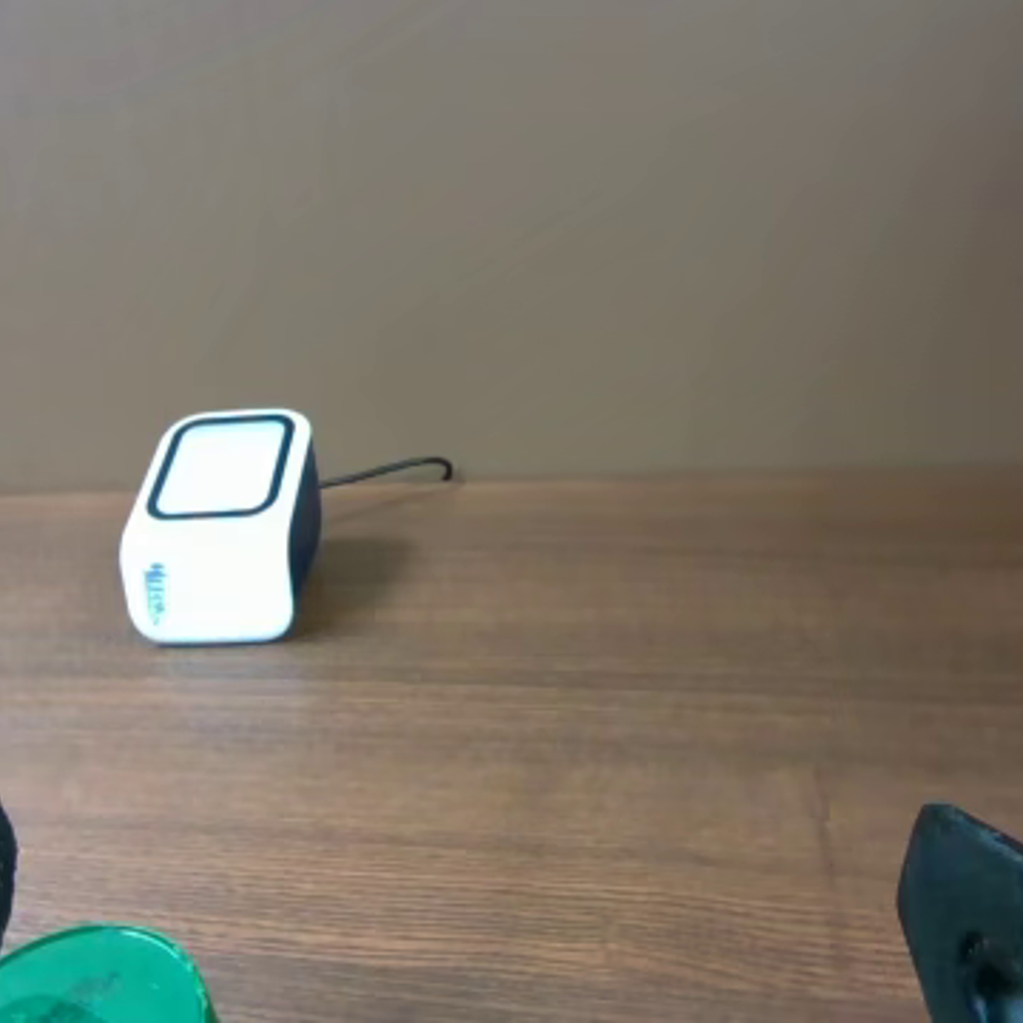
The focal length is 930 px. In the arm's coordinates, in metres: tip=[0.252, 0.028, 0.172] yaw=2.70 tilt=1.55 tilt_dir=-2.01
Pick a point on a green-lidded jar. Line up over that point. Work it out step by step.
Green-lidded jar: at (98, 976)
Going straight down, the gripper lands: below the image
Error right in the image ≈ -0.092 m
Error up in the image ≈ 0.070 m
Image right, in the arm's axes = (cos(yaw), sin(yaw)) = (cos(2.70), sin(2.70)) = (-0.904, 0.427)
Image up, in the arm's axes = (-sin(yaw), cos(yaw)) = (-0.427, -0.904)
Move = error right × image right + error up × image up = -0.092 × (-0.904, 0.427) + 0.070 × (-0.427, -0.904) = (0.053, -0.103) m
New position = tip + move = (0.252, 0.028) + (0.053, -0.103) = (0.305, -0.075) m
Distance to move = √(0.053² + (-0.103)²) = 0.116 m
Lined up to begin with (within 0.02 m)? 0.116 ≥ 0.02, so no
